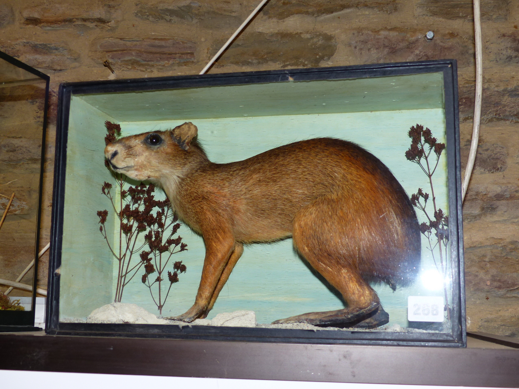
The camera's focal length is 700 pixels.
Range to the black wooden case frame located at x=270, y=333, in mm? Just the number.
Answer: 937
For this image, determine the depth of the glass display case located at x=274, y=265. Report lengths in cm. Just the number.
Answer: 115.6
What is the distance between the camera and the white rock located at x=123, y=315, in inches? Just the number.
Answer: 40.6
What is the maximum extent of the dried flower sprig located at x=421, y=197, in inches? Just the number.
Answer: 11.5
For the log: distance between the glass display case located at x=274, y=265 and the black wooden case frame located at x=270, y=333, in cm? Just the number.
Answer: 23.0
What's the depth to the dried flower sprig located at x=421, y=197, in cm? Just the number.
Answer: 103.3
